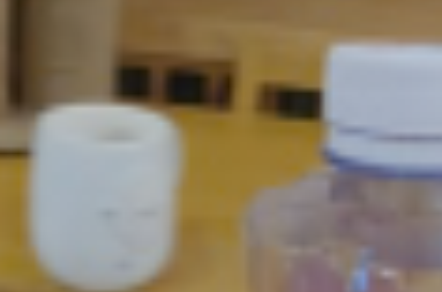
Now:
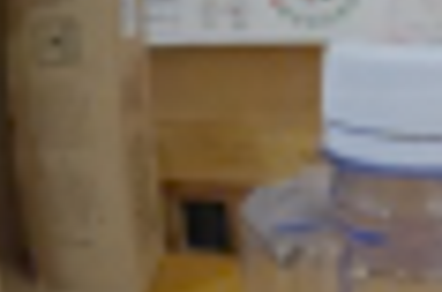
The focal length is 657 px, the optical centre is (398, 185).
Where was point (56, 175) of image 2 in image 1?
[60, 23]
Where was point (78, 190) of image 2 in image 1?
[76, 34]
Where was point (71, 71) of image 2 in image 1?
out of view
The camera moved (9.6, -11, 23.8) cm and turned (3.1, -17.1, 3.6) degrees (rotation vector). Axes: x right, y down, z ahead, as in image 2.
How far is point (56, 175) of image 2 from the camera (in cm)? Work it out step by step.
Same point in image 1: (60, 23)
Lens distortion: too large to triangulate
Depth by eye ≈ 45.7 cm
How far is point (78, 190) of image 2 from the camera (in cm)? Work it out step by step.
Same point in image 1: (76, 34)
Lens distortion: too large to triangulate
Depth by eye ≈ 45.8 cm
